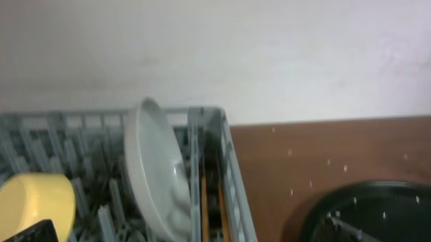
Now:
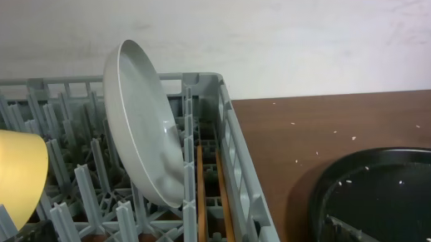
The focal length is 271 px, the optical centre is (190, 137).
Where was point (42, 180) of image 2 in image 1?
[70, 218]
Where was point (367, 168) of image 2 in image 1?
[355, 200]
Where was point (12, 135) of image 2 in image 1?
[43, 177]
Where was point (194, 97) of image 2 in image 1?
[199, 130]
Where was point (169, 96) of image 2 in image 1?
[175, 128]
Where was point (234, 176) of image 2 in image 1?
[234, 214]
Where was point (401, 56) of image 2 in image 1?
[392, 86]
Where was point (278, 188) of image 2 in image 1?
[274, 219]
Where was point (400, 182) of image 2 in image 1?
[384, 214]
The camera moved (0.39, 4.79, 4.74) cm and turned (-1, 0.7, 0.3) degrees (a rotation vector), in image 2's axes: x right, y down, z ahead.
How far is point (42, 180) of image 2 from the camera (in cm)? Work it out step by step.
Match in image 1: (70, 218)
Lens distortion: small
Without the rotation = (70, 218) rotated by (1, -0.7, -0.3) degrees = (67, 214)
Shift in y = 214 - 180 = 34 px
Pixels from centre = 214 - 137 = 77 px
Depth = (focal length × move down - pixels from centre × move ahead) / shift = (271 × 4.79 - 77 × 4.74) / 34 = (1298.09 - 364.98) / 34 = 933.11 / 34 = 27.4 cm
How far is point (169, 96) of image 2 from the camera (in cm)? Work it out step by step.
Match in image 1: (175, 128)
Lens distortion: small
Without the rotation = (175, 128) rotated by (1, -0.7, -0.3) degrees = (172, 123)
Shift in y = 123 - 96 = 27 px
Pixels from centre = 123 - 137 = -14 px
Depth = (focal length × move down - pixels from centre × move ahead) / shift = (271 × 4.79 - (-14) × 4.74) / 27 = (1298.09 - (-66.36)) / 27 = 1364.45 / 27 = 50.5 cm
